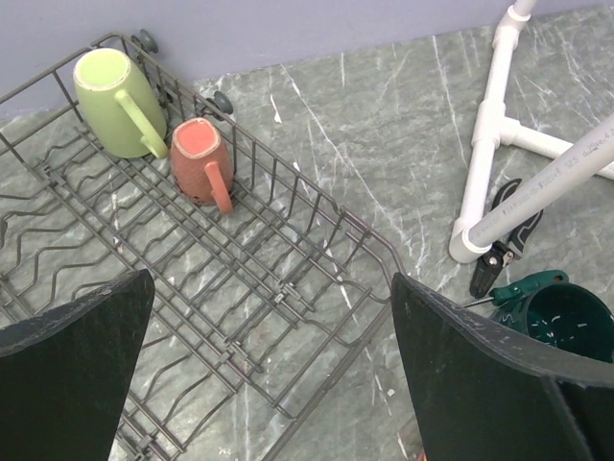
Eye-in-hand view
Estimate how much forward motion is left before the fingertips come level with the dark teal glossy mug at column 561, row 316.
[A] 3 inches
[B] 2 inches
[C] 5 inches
[C] 5 inches

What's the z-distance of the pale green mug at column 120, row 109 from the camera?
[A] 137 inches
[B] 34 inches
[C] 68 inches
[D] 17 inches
[D] 17 inches

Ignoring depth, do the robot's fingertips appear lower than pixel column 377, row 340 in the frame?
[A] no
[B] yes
[A] no

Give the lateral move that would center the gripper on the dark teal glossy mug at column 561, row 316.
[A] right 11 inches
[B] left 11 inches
[A] right 11 inches

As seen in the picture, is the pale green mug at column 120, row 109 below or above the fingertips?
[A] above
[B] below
[A] above

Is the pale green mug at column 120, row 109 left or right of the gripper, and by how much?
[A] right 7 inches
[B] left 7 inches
[B] left 7 inches

